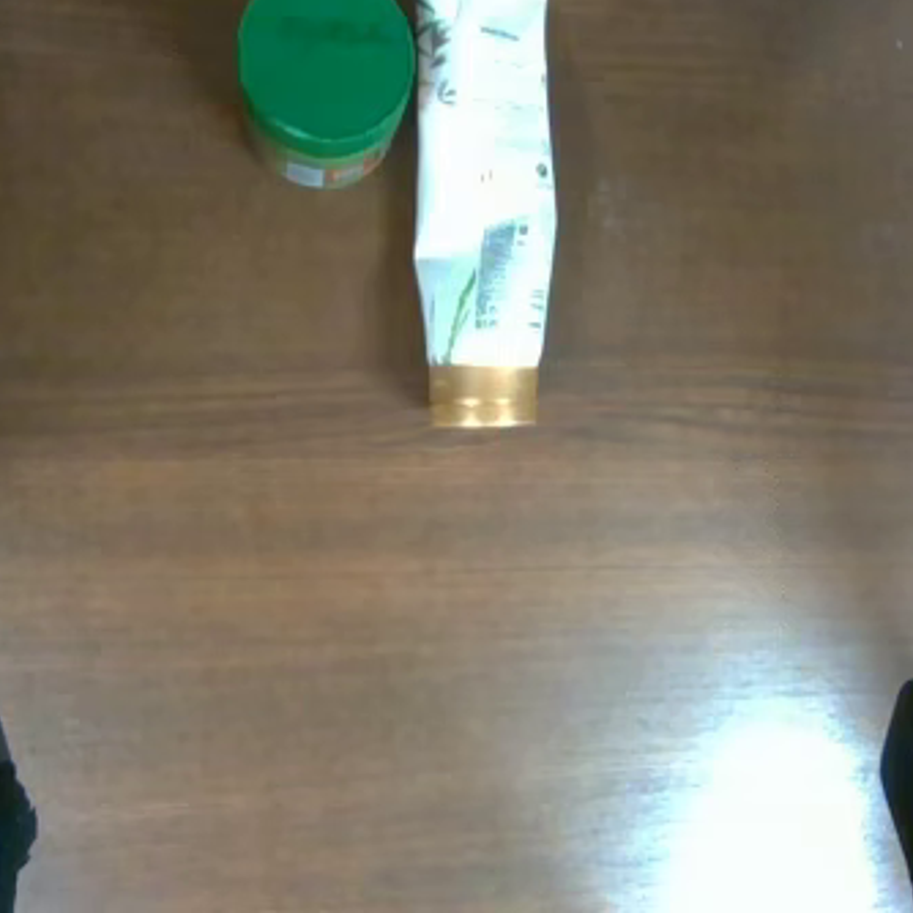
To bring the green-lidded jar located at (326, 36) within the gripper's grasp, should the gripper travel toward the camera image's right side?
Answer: No.
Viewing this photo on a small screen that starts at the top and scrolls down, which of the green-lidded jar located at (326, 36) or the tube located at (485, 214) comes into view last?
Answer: The tube.
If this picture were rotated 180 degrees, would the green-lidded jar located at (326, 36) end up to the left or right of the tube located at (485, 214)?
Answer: Right.
